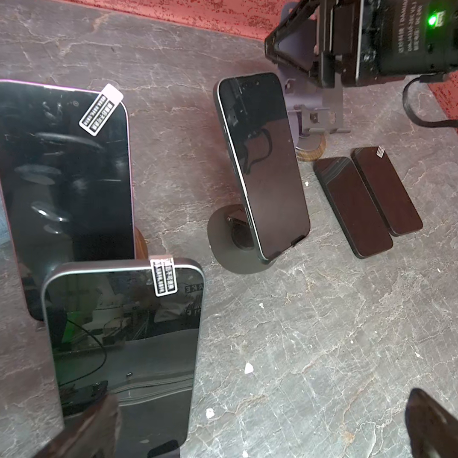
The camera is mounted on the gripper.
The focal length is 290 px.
Prompt: Follow the gripper's pointing line: does it get within 2.4 centimeters of the round dark stand located at (227, 227)? True or false?
Response: false

